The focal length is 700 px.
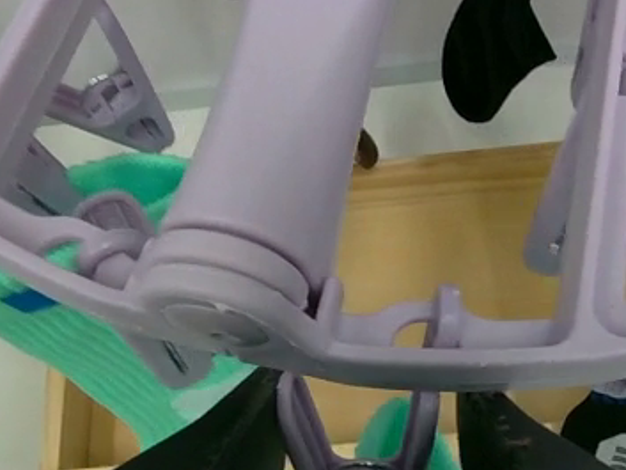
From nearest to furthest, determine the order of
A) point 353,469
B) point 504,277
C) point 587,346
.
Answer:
point 587,346
point 353,469
point 504,277

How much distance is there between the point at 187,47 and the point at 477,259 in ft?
1.055

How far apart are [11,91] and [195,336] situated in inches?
2.37

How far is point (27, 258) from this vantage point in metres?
0.114

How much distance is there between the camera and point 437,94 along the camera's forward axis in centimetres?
64.1

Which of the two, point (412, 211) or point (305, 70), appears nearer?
point (305, 70)

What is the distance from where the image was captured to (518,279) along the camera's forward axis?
0.539 metres

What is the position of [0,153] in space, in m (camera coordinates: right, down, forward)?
(-0.056, -0.014, 0.129)

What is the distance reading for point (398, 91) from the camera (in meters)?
0.649

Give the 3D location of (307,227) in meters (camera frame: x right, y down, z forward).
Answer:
(-0.001, -0.001, 0.103)

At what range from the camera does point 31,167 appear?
140mm

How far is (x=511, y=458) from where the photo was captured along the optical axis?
0.090m

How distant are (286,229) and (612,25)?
0.074 metres

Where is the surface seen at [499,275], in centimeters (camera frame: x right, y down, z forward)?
(14.9, 3.3, 54.3)

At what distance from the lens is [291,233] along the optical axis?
0.101 metres

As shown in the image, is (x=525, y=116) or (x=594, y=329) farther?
(x=525, y=116)

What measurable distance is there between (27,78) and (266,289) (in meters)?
0.070

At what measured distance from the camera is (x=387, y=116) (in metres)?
0.637

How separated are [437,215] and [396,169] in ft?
0.191

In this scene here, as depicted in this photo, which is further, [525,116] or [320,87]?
[525,116]

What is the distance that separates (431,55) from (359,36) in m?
0.571

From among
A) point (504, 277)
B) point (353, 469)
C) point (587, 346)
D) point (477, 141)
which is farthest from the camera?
point (477, 141)

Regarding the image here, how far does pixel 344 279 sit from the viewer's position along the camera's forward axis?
0.560 m
